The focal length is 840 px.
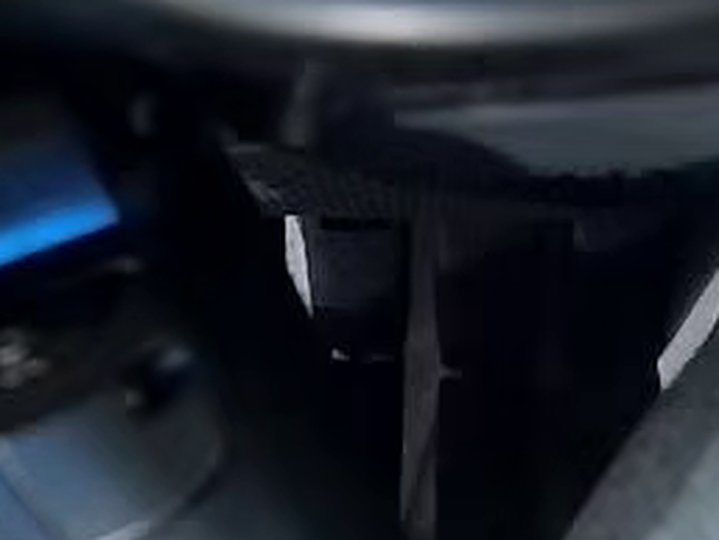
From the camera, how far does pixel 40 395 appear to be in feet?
0.199

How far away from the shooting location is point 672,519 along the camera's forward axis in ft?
0.246

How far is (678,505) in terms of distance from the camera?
7.5cm

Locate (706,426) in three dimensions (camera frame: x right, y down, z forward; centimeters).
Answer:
(3.2, 1.5, 7.6)

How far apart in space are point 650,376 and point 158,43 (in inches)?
2.77

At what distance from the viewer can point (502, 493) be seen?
0.102 meters

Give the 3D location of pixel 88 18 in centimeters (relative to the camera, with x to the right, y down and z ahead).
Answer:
(-1.7, -1.5, 5.7)

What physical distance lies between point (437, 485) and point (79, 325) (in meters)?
0.056

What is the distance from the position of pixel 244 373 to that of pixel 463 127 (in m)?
0.025

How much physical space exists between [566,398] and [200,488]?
0.170 feet

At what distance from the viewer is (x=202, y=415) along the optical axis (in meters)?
0.064

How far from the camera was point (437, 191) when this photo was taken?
0.073 metres

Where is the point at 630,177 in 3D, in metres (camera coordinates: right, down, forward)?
(0.021, -0.007, 0.068)

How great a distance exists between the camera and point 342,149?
6.5cm

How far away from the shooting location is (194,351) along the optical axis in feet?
0.207

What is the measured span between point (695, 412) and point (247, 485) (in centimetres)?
4.3

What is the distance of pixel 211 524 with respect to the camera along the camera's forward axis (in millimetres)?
66

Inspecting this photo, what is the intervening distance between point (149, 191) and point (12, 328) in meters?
0.015
